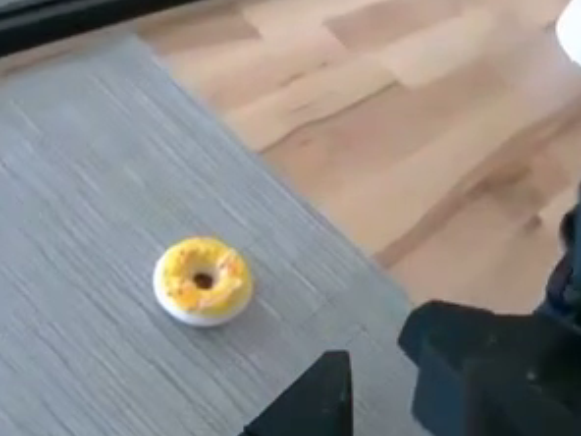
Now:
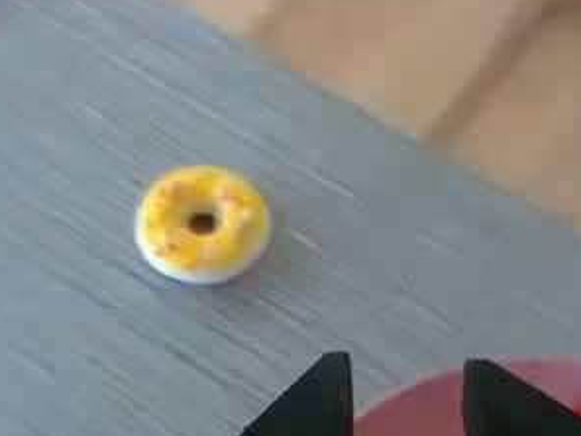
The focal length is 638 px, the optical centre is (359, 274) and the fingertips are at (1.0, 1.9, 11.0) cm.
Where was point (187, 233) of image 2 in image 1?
[191, 285]
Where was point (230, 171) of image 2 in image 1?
[232, 248]
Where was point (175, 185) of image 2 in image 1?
[192, 248]
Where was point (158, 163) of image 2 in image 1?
[176, 229]
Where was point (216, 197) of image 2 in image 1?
[218, 264]
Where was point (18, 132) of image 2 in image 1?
[75, 178]
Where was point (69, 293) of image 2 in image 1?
[89, 305]
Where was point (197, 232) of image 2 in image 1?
[198, 286]
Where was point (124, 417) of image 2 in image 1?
[117, 411]
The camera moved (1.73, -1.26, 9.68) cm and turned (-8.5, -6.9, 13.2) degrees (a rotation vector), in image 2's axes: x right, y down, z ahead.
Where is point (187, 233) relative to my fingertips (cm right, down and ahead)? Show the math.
Match in image 1: (191, 285)
Lens distortion: small
With the camera's turn undone = (191, 285) rotated by (8.5, 6.9, -13.2) degrees = (266, 220)
Parallax in x = 266 - 187 = 79 px
Pixels from centre = 266 - 359 = -93 px
Depth = (focal length * move right - pixels from centre * move ahead) / parallax = (638 * 1.73 - (-93) * 9.68) / 79 = (1103.74 - (-900.24)) / 79 = 2003.98 / 79 = 25.4 cm
Right of the camera = (x - centre x) * depth / focal length = (187 - 359) * 25.4 / 638 = -6.8 cm
Down from the camera = (y - centre y) * depth / focal length = (233 - 274) * 25.4 / 638 = -1.6 cm
Offset = (right, down, depth) - fingertips = (-6.8, -1.6, 25.4) - (1.0, 1.9, 11.0) = (-7.8, -3.5, 14.4) cm
Between the fingers? no
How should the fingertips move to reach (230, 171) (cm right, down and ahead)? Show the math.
Match in image 1: (232, 248)
Lens distortion: small
With the camera's turn undone = (232, 248) rotated by (8.5, 6.9, -13.2) degrees = (295, 175)
Parallax in x = 295 - 230 = 65 px
Pixels from centre = 295 - 359 = -64 px
Depth = (focal length * move right - pixels from centre * move ahead) / parallax = (638 * 1.73 - (-64) * 9.68) / 65 = (1103.74 - (-619.52)) / 65 = 1723.26 / 65 = 26.5 cm
Right of the camera = (x - centre x) * depth / focal length = (230 - 359) * 26.5 / 638 = -5.4 cm
Down from the camera = (y - centre y) * depth / focal length = (171 - 274) * 26.5 / 638 = -4.3 cm
Offset = (right, down, depth) - fingertips = (-5.4, -4.3, 26.5) - (1.0, 1.9, 11.0) = (-6.4, -6.2, 15.5) cm
Between the fingers? no
